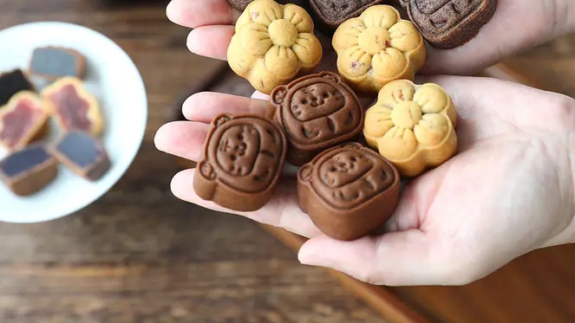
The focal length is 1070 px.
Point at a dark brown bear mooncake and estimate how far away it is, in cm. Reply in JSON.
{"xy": [448, 0], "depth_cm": 47.7}
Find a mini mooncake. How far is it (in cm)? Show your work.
Pixel: (73, 106)
Opposite edges: (51, 84), (100, 132)
Apparent size = √((100 - 51)² + (132 - 84)²) = 69 px
True size ≈ 3.5 cm
Depth = focal length · true size / apparent size = 1070 · 3.5 / 69 = 54.3 cm
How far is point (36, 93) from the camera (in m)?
0.562
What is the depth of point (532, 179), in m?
0.434
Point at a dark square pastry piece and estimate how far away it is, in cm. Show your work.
Pixel: (349, 190)
Opposite edges: (297, 194), (399, 187)
Apparent size = √((399 - 297)² + (194 - 187)²) = 102 px
True size ≈ 4.2 cm
Depth = focal length · true size / apparent size = 1070 · 4.2 / 102 = 44.1 cm
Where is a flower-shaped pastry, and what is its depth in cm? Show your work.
Pixel: (412, 125)
Opposite edges: (379, 91), (446, 160)
Apparent size = √((446 - 379)² + (160 - 91)²) = 96 px
True size ≈ 4.1 cm
Depth = focal length · true size / apparent size = 1070 · 4.1 / 96 = 45.7 cm
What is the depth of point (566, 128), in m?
0.455
